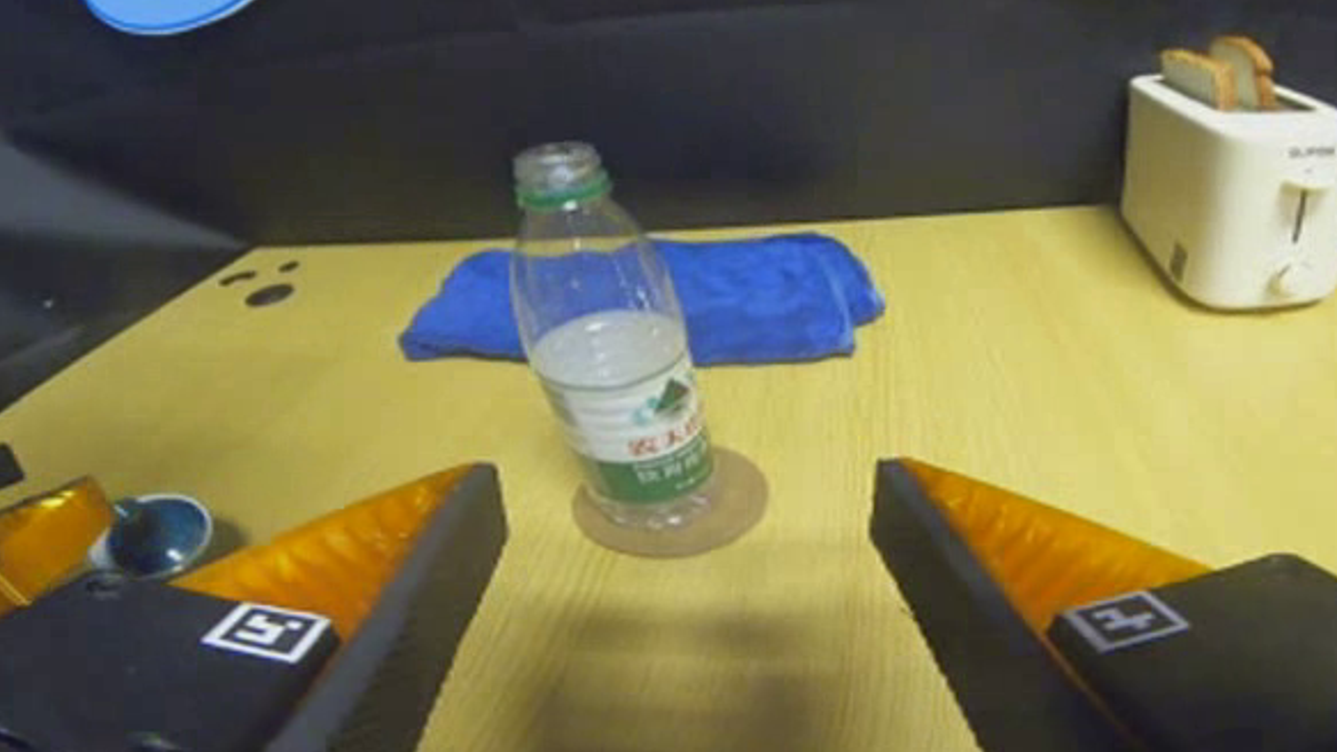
[request] Could a parallel gripper set to 6 inches close around the bottle?
a: No b: Yes
[reply] b
[request] The bottle is how far from the camera?
a: 23 inches b: 2 inches c: 11 inches d: 5 inches
[reply] c
